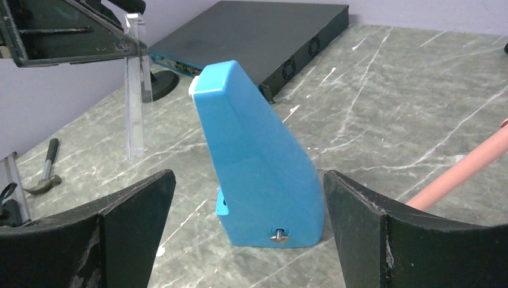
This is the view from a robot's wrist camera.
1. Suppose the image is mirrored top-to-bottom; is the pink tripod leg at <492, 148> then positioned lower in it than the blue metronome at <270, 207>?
yes
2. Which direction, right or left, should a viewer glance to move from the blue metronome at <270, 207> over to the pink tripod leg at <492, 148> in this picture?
right
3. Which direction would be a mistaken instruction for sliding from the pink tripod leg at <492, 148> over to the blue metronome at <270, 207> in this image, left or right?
right
